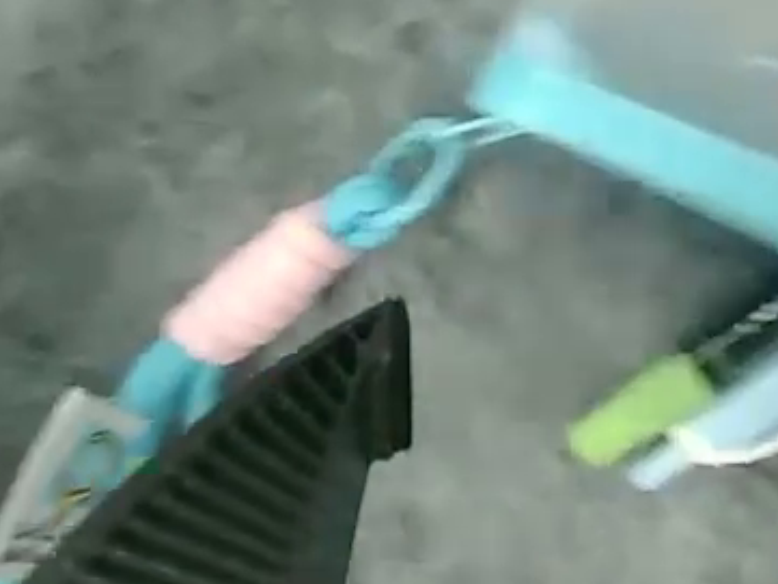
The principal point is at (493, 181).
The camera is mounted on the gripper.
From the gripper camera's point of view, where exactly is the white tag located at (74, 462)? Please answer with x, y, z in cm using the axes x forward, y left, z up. (17.2, 7.3, -4.9)
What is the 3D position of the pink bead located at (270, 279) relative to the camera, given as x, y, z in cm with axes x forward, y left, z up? (17.3, 3.9, -1.7)
